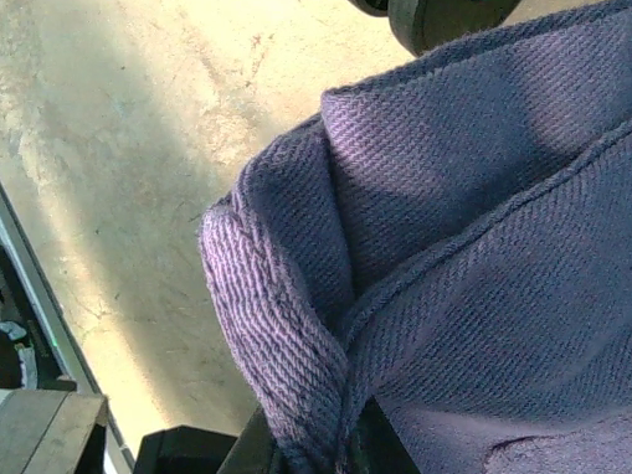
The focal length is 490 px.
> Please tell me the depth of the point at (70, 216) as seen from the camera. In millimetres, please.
331 millimetres
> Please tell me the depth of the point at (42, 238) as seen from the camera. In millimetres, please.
353 millimetres
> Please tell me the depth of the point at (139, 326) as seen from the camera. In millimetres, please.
290 millimetres
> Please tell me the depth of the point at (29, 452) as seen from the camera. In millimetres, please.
100 millimetres
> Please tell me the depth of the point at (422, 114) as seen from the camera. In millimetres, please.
97 millimetres
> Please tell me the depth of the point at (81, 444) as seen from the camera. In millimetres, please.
105 millimetres
